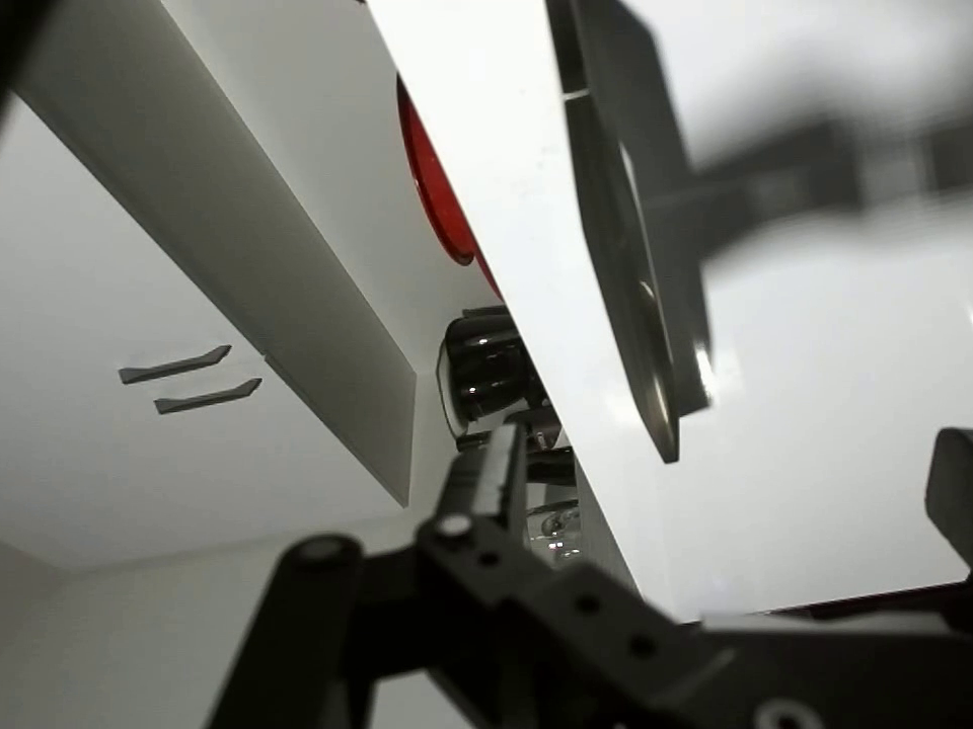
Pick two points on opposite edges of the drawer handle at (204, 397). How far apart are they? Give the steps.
Physical size ~ 15.6 cm
Opposite edges: (156, 408), (257, 386)
Size in the image = sqrt((257 - 156)**2 + (408 - 386)**2) = 103 px
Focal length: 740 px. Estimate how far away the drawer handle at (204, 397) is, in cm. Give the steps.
Depth = focal length * physical size / size in the image = 740 * 15.6 / 103 = 112.1 cm
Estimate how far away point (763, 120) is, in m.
0.186
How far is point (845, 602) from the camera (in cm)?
48.8
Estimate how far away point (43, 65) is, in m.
0.741
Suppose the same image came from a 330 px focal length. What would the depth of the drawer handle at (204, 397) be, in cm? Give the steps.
Depth = focal length * physical size / size in the image = 330 * 15.6 / 103 = 50.0 cm
